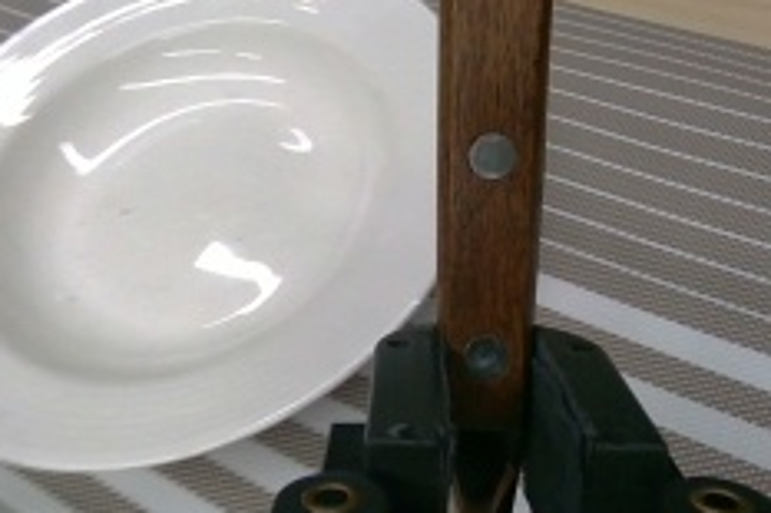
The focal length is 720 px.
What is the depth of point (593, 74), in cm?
27.3
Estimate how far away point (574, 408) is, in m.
0.08
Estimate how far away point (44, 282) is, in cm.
25.5
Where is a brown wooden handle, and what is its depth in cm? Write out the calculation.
Location: (494, 87)
Edge pixels: (441, 180), (540, 182)
Size in pixels = √((540 - 441)² + (182 - 180)²) = 99 px
True size ≈ 1.1 cm
Depth = focal length × true size / size in pixels = 720 × 1.1 / 99 = 8.0 cm
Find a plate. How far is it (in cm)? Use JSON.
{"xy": [153, 239], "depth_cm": 26.1}
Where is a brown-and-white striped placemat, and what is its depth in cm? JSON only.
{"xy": [756, 183], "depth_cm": 23.9}
